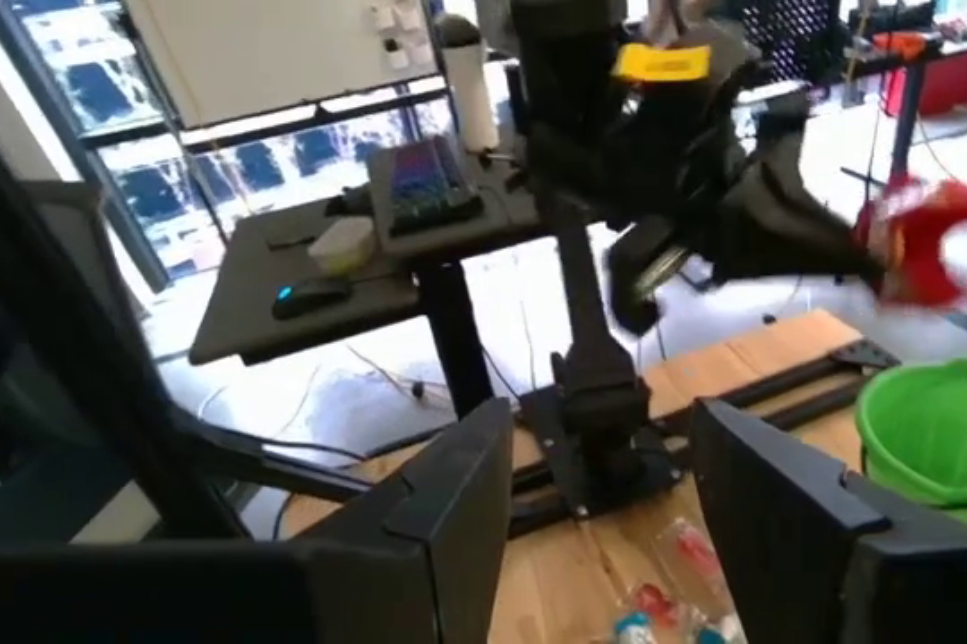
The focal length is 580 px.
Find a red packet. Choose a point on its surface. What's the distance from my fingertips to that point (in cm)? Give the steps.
Where the fingertips would meet: pixel (611, 420), depth ≈ 10.9 cm
Red packet: pixel (921, 206), depth ≈ 23.8 cm
Ahead = object depth − fingertip depth = 23.8 − 10.9 = 12.9 cm
Right of the fingertips ≈ 14.0 cm
Down from the fingertips ≈ -6.6 cm
Total distance = √(ahead² + right² + down²) = √(12.9² + 14.0² + (-6.6)²) = 20.1 cm
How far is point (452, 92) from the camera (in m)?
1.197
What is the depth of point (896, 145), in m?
2.975
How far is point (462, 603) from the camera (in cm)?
7.0
